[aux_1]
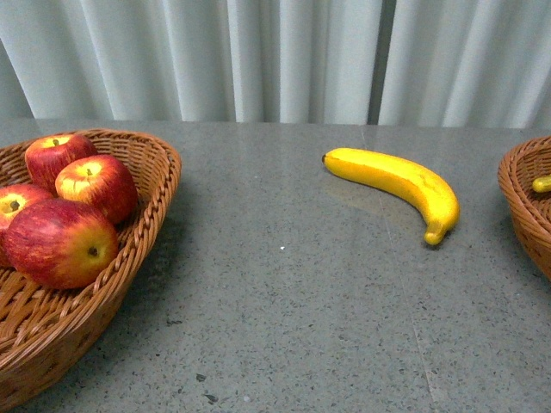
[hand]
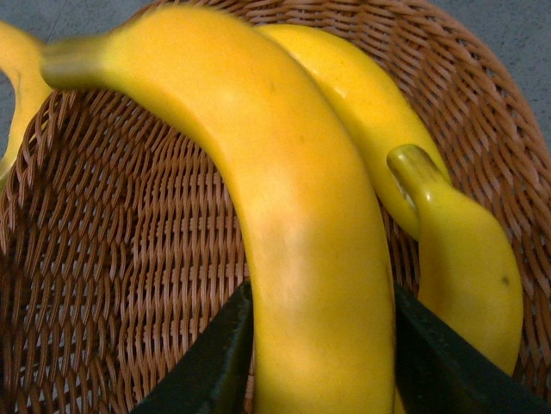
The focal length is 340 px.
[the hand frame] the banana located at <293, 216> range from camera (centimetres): 7.4
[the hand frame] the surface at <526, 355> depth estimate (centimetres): 14.6
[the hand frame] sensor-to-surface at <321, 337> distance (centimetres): 7.1
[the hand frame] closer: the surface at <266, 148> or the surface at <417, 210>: surface at <266, 148>
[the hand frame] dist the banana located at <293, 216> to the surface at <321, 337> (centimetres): 2.6
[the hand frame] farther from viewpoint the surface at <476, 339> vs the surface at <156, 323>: surface at <156, 323>
